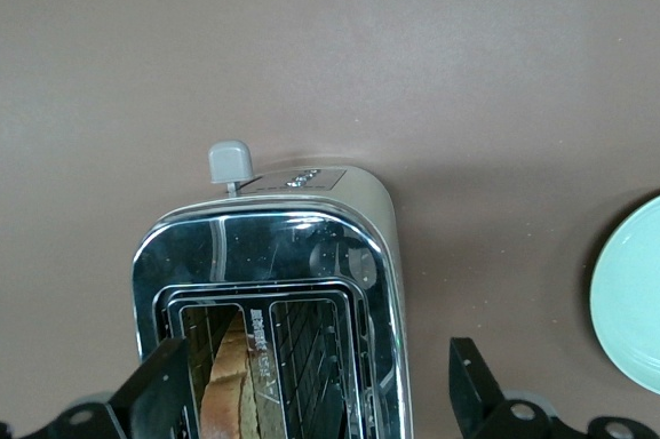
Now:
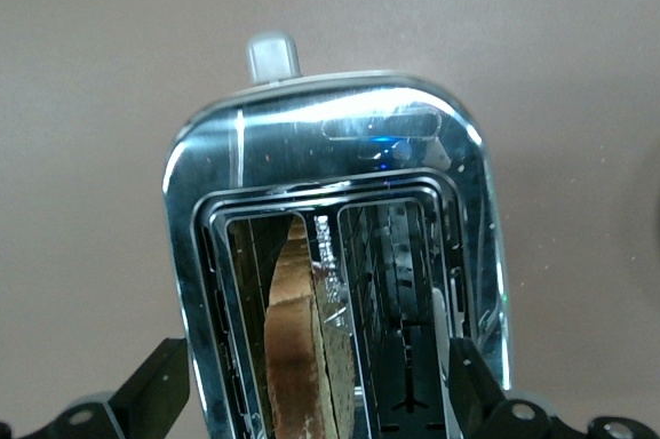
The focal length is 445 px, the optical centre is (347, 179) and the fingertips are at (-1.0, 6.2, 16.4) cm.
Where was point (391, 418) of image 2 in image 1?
out of view
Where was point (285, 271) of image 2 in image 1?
[227, 349]
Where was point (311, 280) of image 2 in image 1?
[247, 358]
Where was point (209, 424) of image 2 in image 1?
out of view
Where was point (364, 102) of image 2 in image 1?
[291, 223]
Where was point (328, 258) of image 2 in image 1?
[261, 342]
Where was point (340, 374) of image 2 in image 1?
[273, 430]
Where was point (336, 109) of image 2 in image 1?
[269, 227]
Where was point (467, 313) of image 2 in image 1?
[371, 389]
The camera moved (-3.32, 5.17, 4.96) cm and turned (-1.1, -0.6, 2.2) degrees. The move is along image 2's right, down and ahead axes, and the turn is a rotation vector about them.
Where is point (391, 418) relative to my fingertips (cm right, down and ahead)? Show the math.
Same point in image 1: out of view, so can't triangulate
Estimated depth ≈ 22.6 cm
Right of the camera ≈ 2.2 cm
Down from the camera ≈ 12.3 cm
From the fingertips = (right, down, depth) − fingertips = (2.2, 12.3, 22.6) − (-1.0, 6.2, 16.4) = (3.2, 6.1, 6.2) cm
Between the fingers? no
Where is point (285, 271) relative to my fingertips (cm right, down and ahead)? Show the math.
Same point in image 1: (227, 349)
Lens distortion: small
Without the rotation = (227, 349) rotated by (1.1, 0.6, -2.2) degrees = (239, 343)
Disparity in y = 343 − 271 = 72 px
Pixels from centre = 343 − 179 = 164 px
Depth = (focal length × move down − pixels from centre × move ahead) / disparity = (445 × 5.17 − 164 × 4.96) / 72 = (2300.65 − 813.44) / 72 = 1487.21 / 72 = 20.7 cm
Right of the camera = (x − centre x) × depth / focal length = (285 − 347) × 20.7 / 445 = -2.9 cm
Down from the camera = (y − centre y) × depth / focal length = (271 − 179) × 20.7 / 445 = 4.3 cm
From the fingertips = (right, down, depth) − fingertips = (-2.9, 4.3, 20.7) − (-1.0, 6.2, 16.4) = (-1.9, -1.9, 4.3) cm
Between the fingers? no
